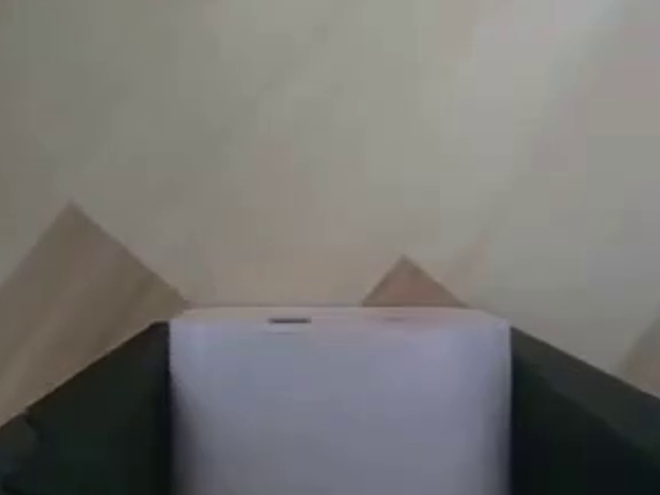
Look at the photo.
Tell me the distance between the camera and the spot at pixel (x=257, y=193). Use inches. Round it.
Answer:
~4 inches.
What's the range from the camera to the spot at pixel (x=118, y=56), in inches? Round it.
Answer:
~4 inches.
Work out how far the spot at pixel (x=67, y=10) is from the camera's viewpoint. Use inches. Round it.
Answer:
~4 inches.
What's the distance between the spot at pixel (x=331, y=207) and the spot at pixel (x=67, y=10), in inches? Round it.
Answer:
~2 inches.
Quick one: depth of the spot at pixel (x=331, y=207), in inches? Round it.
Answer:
~4 inches.
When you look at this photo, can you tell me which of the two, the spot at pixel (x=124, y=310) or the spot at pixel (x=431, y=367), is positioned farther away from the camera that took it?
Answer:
The spot at pixel (x=124, y=310).
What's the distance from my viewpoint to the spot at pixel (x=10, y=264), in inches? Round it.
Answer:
~4 inches.
